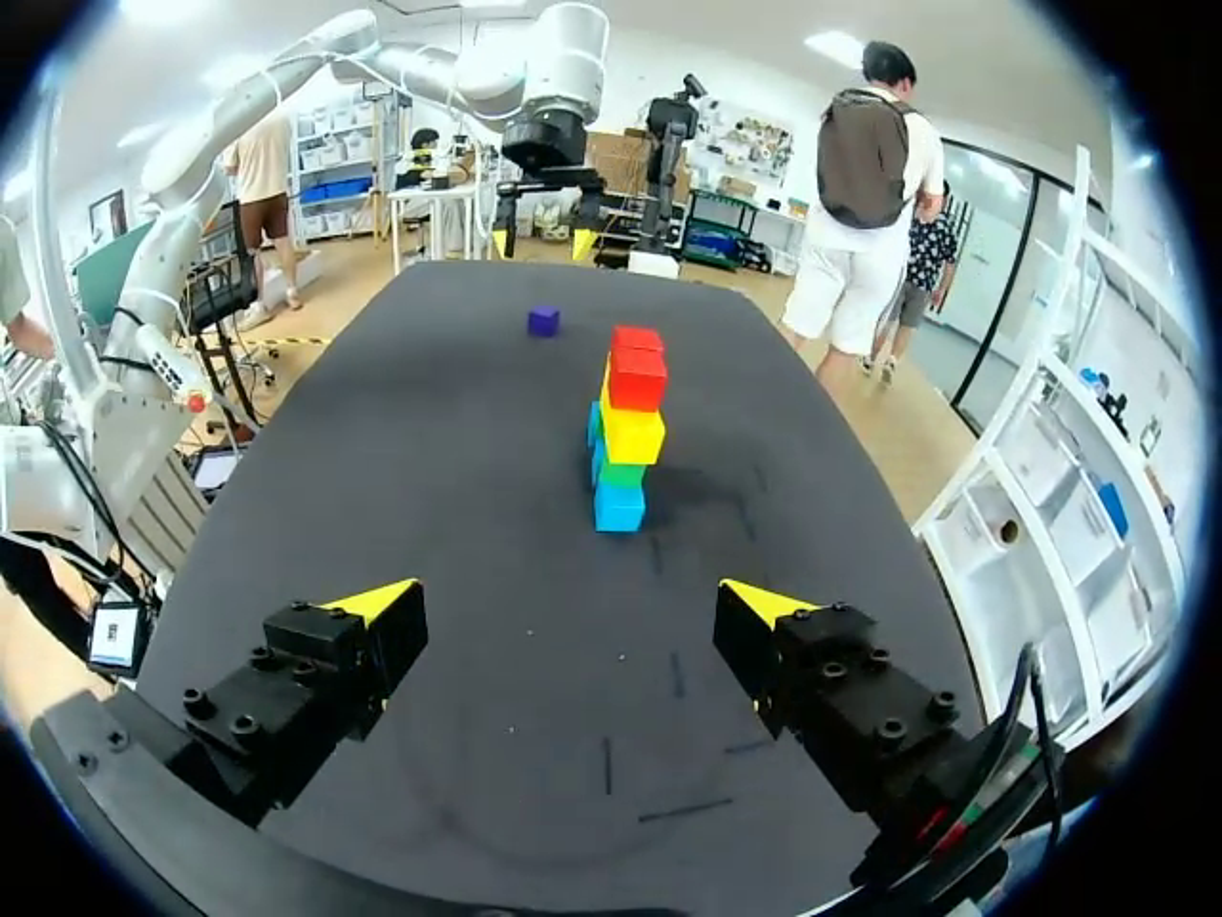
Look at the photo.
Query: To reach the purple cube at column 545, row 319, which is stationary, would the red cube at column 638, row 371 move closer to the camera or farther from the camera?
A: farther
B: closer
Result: A
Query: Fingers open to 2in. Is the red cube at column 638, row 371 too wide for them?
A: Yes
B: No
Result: B
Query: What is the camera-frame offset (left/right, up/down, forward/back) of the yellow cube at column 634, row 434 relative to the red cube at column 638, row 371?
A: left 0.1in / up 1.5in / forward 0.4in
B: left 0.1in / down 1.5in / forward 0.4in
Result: B
